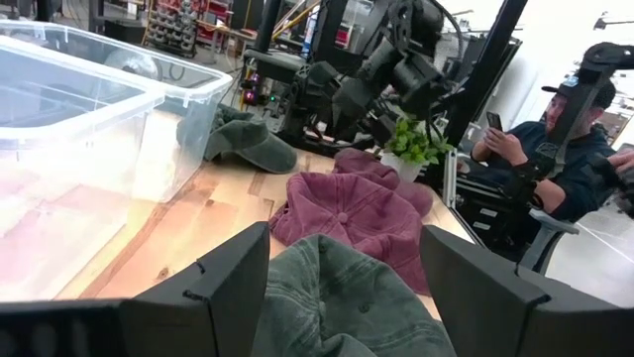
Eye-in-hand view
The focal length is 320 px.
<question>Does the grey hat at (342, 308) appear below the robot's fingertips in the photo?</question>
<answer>Yes.</answer>
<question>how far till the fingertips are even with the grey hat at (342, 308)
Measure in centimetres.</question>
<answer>Estimated 13.0 centimetres.</answer>
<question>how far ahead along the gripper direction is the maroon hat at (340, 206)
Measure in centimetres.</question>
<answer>Roughly 34.3 centimetres.</answer>
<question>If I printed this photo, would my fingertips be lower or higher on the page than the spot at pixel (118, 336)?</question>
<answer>The fingertips are higher in the photo.</answer>
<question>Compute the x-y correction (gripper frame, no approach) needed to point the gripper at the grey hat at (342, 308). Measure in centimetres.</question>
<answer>To center the grey hat at (342, 308) on the tool axis, the gripper moves 0.9 centimetres to the right and 14.7 centimetres down.</answer>
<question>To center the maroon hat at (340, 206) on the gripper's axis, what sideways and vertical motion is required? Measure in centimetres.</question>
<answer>It's 1.9 centimetres to the right and 14.4 centimetres down.</answer>
